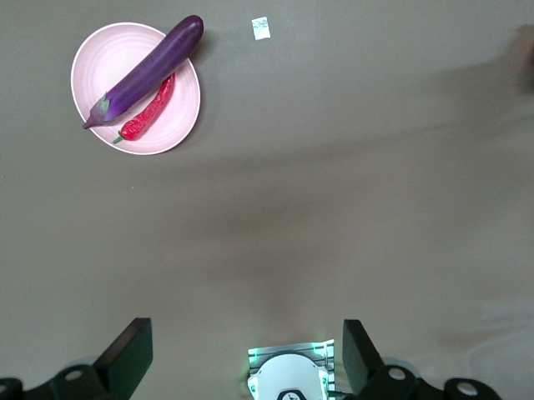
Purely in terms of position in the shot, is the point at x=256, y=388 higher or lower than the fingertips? lower
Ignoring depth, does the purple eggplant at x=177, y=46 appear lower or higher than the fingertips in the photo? higher
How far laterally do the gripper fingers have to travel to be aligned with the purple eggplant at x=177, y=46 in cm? 12.0 cm left
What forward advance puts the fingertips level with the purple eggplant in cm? ~31.0 cm
